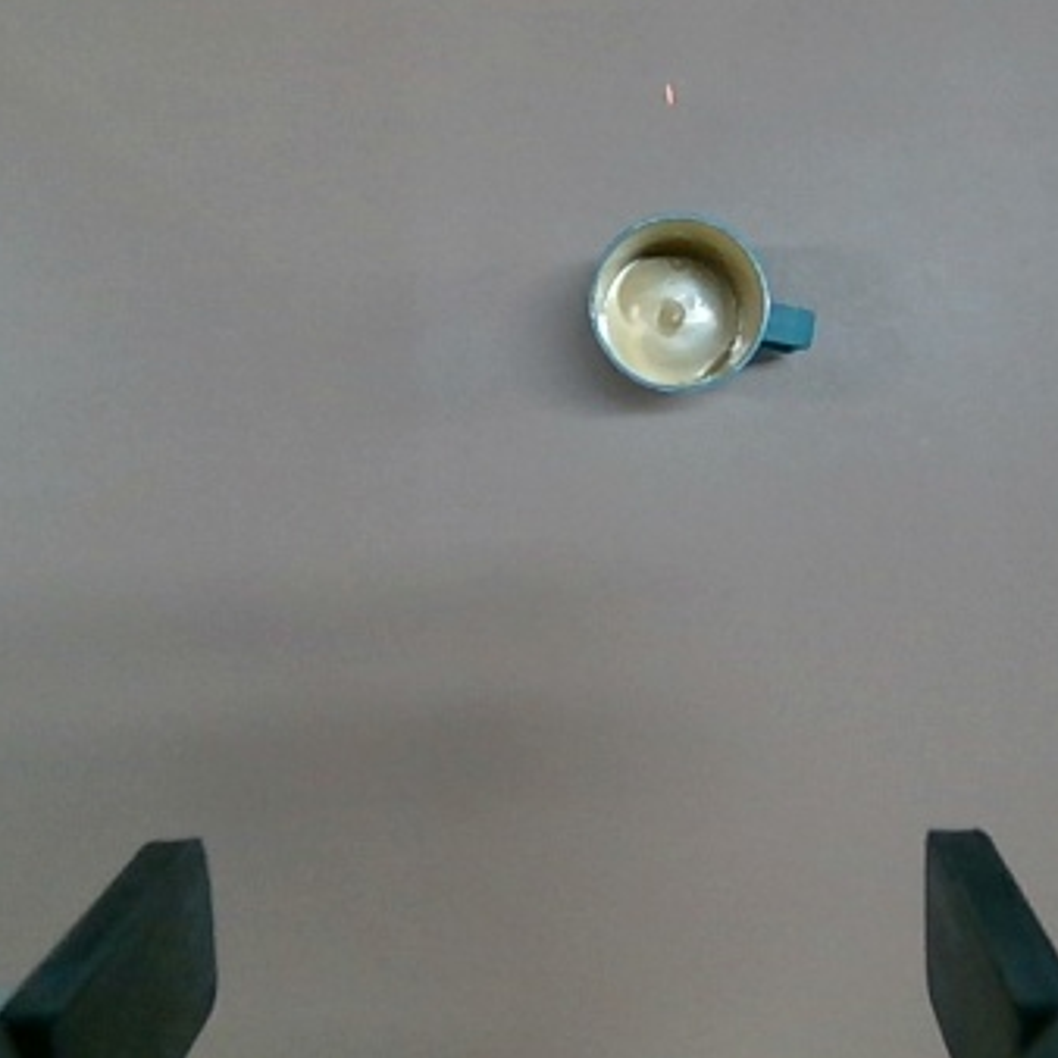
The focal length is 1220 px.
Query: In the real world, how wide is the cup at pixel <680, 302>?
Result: 9.1 centimeters
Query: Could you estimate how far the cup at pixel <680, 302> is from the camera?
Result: 64.1 centimeters
